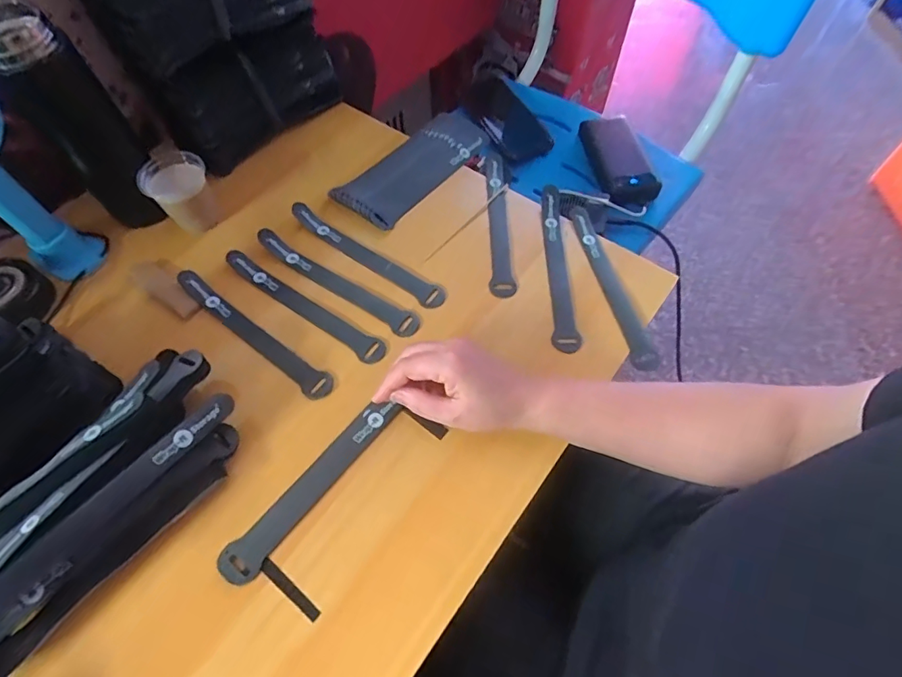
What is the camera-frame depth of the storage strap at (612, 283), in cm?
47.6
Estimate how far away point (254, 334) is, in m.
0.44
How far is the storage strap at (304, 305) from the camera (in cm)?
46.2
